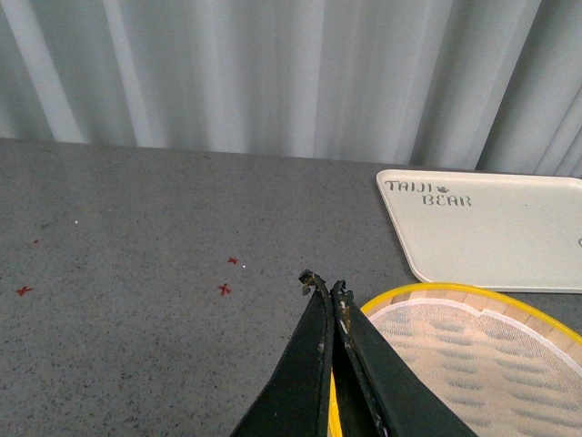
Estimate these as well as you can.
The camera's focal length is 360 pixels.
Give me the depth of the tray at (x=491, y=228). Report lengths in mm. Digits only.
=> 516
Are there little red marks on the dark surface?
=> Yes, a few small red marks are scattered on the dark surface.
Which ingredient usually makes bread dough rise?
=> Yeast
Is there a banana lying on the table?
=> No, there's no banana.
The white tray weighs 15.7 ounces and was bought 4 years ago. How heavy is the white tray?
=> The white tray weighs 15.7 ounces.
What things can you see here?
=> White tray, round yellow-rimmed item, dark gripper, dark tabletop, pale curtain-like backdrop
